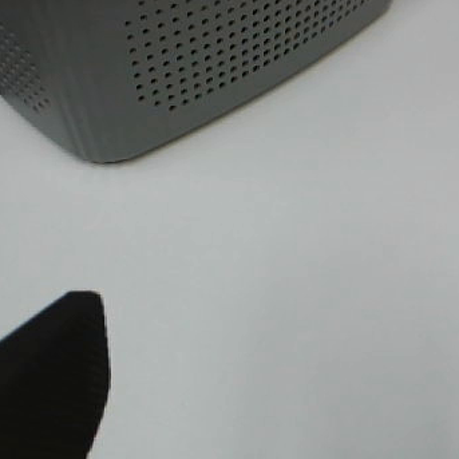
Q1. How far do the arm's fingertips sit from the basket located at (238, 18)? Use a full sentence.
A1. Measured from the fingertips, the basket located at (238, 18) is 0.357 m away.

